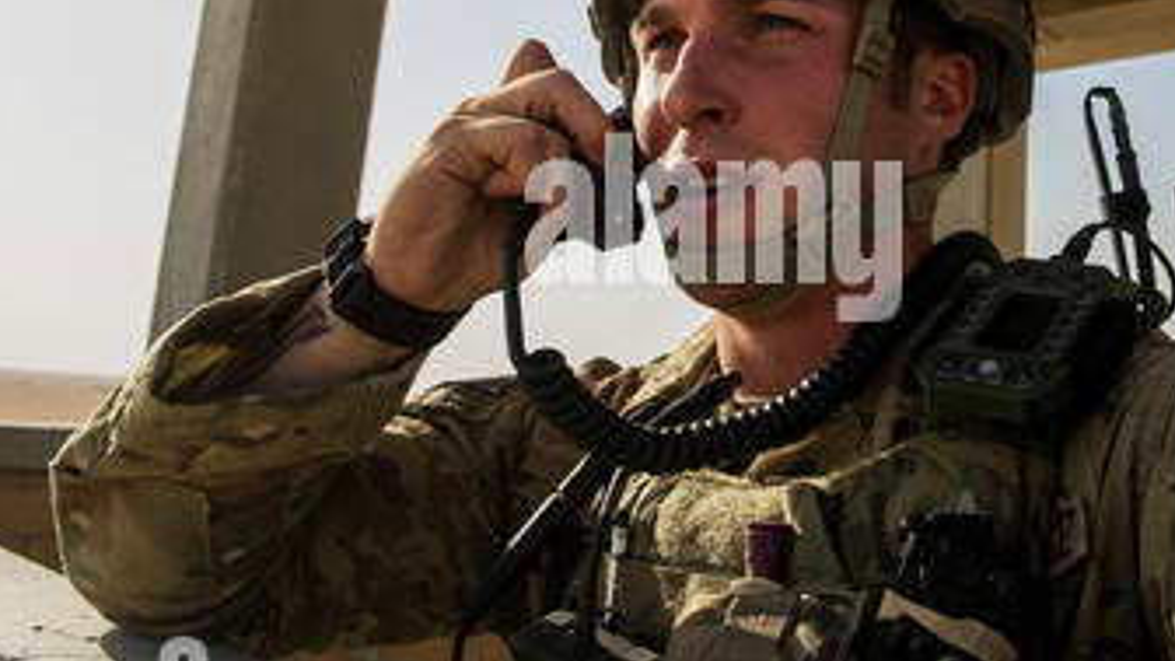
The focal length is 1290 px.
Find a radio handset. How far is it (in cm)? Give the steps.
Pixel: (610, 194)
Edge pixels: (596, 246), (627, 110)
Size in pixels = √((627 − 596)² + (246 − 110)²) = 139 px
True size ≈ 8.8 cm
Distance = focal length × true size ÷ size in pixels = 1290 × 8.8 ÷ 139 = 81.7 cm
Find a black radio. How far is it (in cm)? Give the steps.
Pixel: (1033, 344)
Edge pixels: (924, 396), (1138, 292)
Size in pixels = √((1138 − 924)² + (396 − 292)²) = 238 px
True size ≈ 12.8 cm
Distance = focal length × true size ÷ size in pixels = 1290 × 12.8 ÷ 238 = 69.4 cm
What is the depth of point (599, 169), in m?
0.801
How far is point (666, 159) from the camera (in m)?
0.791
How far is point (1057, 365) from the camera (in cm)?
65.8
